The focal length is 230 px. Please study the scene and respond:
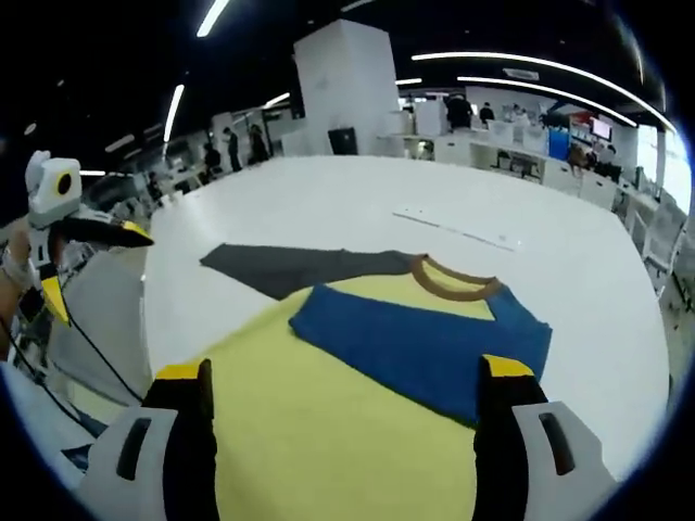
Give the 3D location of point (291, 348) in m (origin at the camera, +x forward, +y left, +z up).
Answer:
(0.253, 0.061, -0.103)

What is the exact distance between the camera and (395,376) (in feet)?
0.672

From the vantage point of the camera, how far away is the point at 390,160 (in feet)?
3.493

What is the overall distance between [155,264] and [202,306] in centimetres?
36.2

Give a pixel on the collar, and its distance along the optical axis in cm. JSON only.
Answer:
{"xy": [451, 284], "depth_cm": 29.9}

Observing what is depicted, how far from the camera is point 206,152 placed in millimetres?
4404

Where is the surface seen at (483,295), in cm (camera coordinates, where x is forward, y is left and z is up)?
(26.8, -18.9, -4.7)

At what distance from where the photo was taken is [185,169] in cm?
420.9

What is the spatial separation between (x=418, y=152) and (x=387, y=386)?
3661mm

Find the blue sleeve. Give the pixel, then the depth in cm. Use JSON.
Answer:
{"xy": [424, 342], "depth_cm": 23.1}

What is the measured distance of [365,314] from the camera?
0.918ft

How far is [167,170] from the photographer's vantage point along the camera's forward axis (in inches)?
156.78

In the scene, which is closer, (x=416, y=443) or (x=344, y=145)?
(x=416, y=443)

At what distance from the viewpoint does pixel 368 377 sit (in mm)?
211

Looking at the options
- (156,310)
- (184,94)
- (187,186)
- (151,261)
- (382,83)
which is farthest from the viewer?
(187,186)

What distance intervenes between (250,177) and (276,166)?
0.791ft

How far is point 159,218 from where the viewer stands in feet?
3.350

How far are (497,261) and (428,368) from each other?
0.239 meters

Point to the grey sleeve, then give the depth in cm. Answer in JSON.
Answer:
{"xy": [293, 266], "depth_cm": 39.7}

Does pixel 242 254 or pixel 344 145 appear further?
pixel 344 145

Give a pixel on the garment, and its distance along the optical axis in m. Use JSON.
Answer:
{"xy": [326, 423], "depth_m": 0.174}

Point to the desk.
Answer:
(565, 261)
